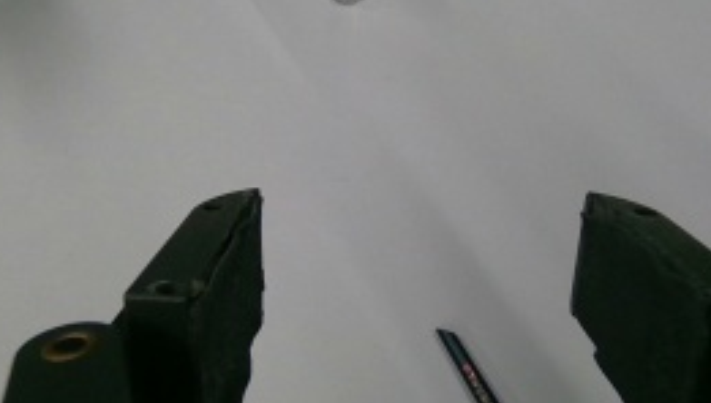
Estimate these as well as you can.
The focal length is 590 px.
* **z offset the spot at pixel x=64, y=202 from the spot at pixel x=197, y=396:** 7.1 inches.
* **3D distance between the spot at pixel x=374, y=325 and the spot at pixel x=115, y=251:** 4.3 inches.
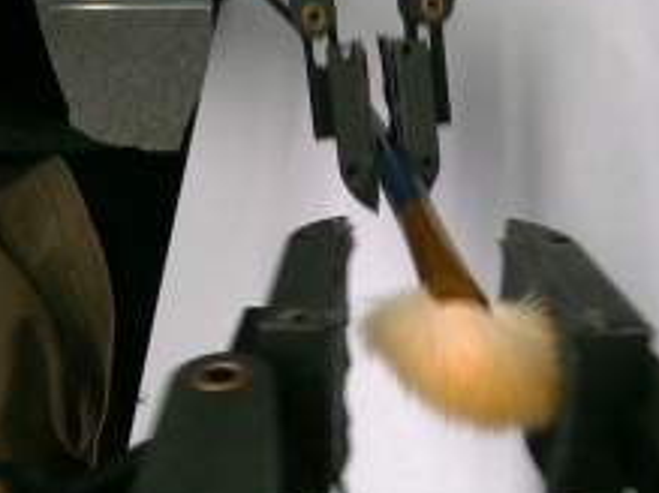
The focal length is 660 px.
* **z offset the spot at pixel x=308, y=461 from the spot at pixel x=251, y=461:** 0.8 inches.
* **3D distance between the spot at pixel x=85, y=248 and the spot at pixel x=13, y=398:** 3.4 inches.
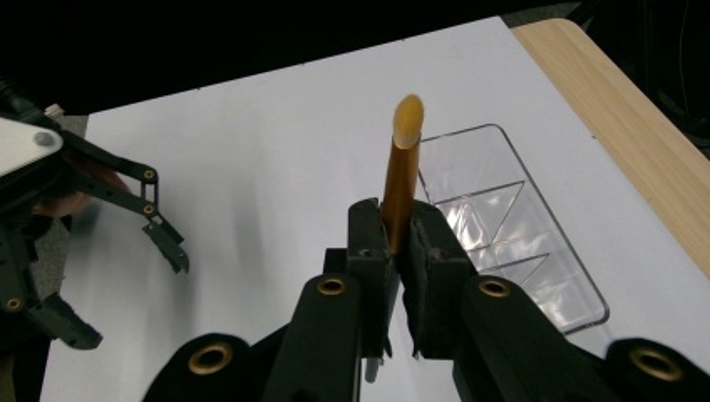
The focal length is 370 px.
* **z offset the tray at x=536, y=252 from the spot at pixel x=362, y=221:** 4.9 inches.
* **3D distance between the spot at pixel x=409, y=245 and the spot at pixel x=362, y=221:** 0.5 inches.
